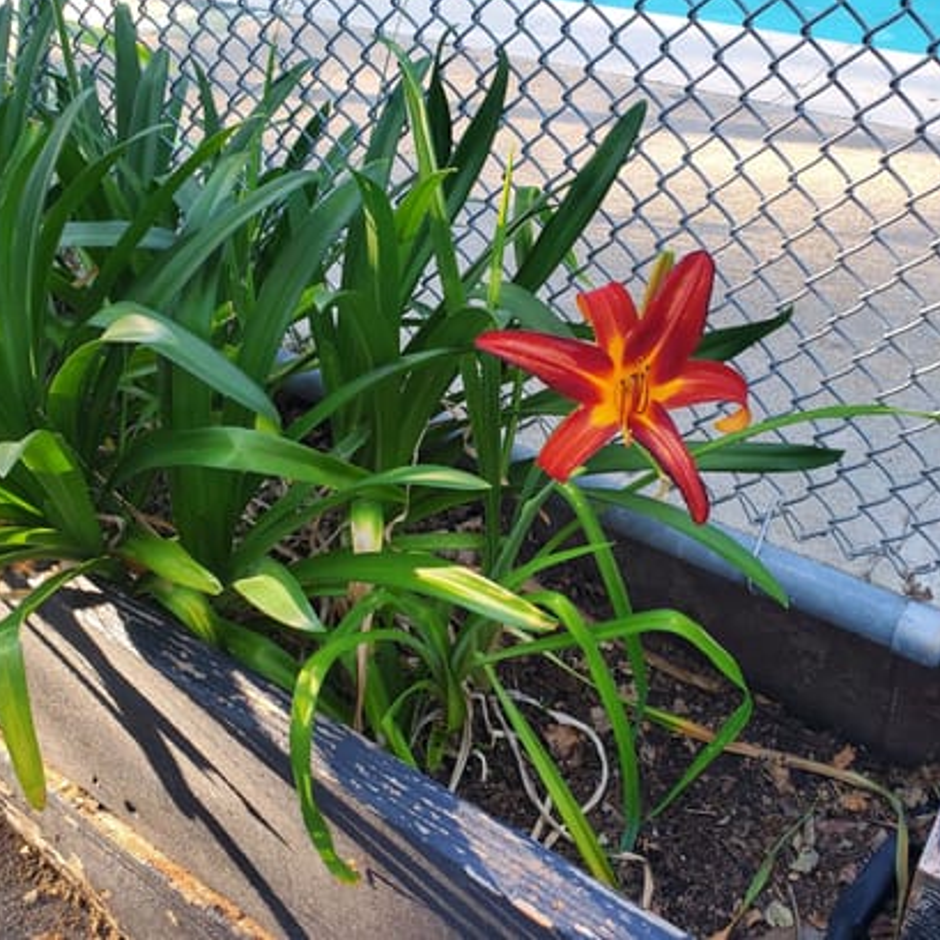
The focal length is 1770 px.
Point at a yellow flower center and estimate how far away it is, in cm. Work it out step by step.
Position in the image: (633, 398)
Edges: (626, 444), (640, 366)
Size in pixels = sqrt((640 - 626)**2 + (444 - 366)**2) = 79 px
Real size ~ 3.4 cm
Depth = focal length * real size / size in pixels = 1770 * 3.4 / 79 = 76.2 cm
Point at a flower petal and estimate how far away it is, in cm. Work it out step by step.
Position in the image: (674, 318)
Edges: (653, 380), (704, 251)
Size in pixels = sqrt((704 - 653)**2 + (380 - 251)**2) = 139 px
Real size ~ 5.9 cm
Depth = focal length * real size / size in pixels = 1770 * 5.9 / 139 = 75.1 cm
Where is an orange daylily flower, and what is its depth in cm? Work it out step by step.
Position in the image: (630, 375)
Edges: (483, 350), (729, 366)
Size in pixels = sqrt((729 - 483)**2 + (366 - 350)**2) = 247 px
Real size ~ 10.5 cm
Depth = focal length * real size / size in pixels = 1770 * 10.5 / 247 = 75.2 cm
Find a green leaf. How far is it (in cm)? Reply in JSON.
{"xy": [888, 412], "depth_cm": 85.1}
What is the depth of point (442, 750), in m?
0.947
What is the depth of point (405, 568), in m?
0.834
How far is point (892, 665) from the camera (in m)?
0.966
